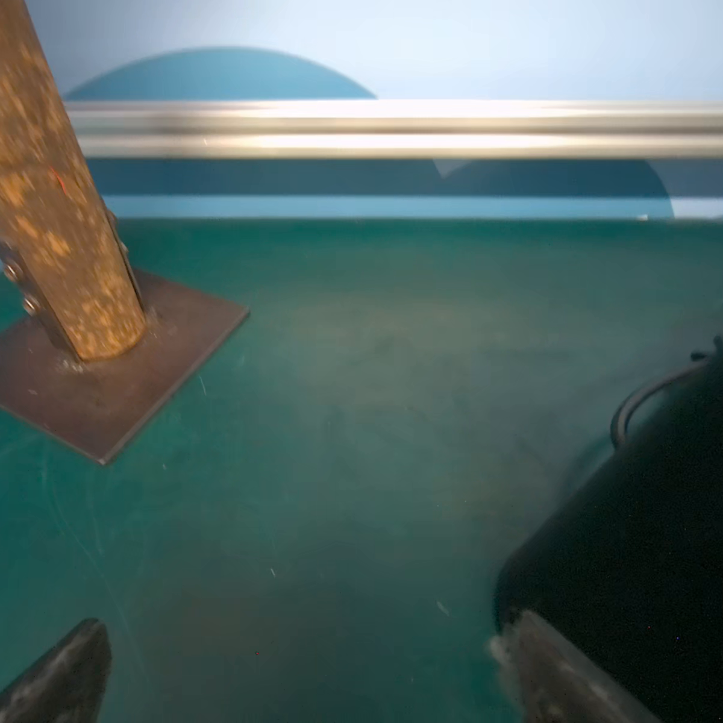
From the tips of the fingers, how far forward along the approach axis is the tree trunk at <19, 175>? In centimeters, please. 13.2
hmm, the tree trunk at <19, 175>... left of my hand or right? left
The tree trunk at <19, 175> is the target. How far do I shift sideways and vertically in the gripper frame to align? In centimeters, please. left: 12.9 / up: 7.9
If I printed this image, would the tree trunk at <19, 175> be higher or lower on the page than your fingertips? higher
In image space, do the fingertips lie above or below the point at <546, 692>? above
